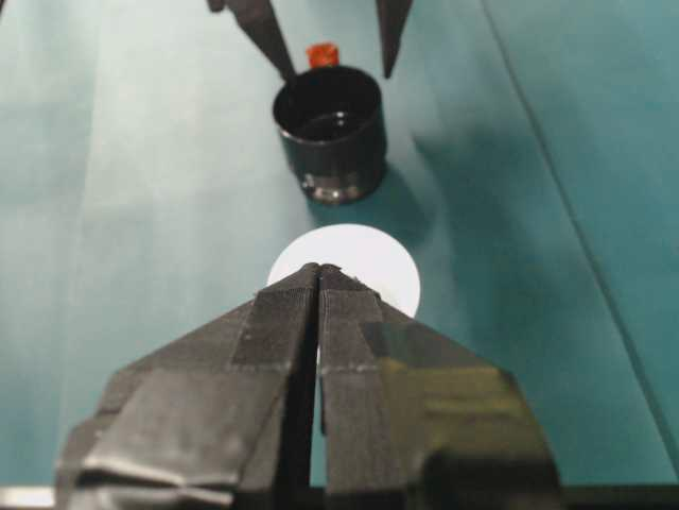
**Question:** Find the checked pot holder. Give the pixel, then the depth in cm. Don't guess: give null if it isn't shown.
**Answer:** null

**Question:** Does this frame include the holder? Reply YES or NO.
**Answer:** YES

